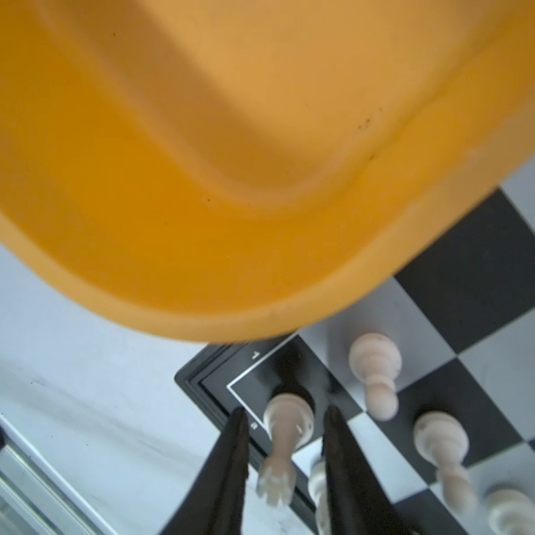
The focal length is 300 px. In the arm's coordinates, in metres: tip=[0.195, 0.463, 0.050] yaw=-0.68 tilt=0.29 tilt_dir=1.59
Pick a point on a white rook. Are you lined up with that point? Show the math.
White rook: pixel (281, 440)
Going straight down, the gripper lands at: (280, 423)
Offset right in the image ≈ 0.001 m
Offset up in the image ≈ -0.004 m
Image right, in the arm's axes = (cos(yaw), sin(yaw)) = (cos(-0.68), sin(-0.68)) = (0.778, -0.629)
Image up, in the arm's axes = (-sin(yaw), cos(yaw)) = (0.629, 0.778)
Move = offset right × image right + offset up × image up = 0.001 × (0.778, -0.629) + (-0.004) × (0.629, 0.778) = (-0.002, -0.004) m
Goal = tip + move = (0.195, 0.463) + (-0.002, -0.004) = (0.193, 0.459) m
Length of the move = √((-0.002)² + (-0.004)²) = 0.004 m
Lined up (within 0.02 m)? 0.004 < 0.02, so yes
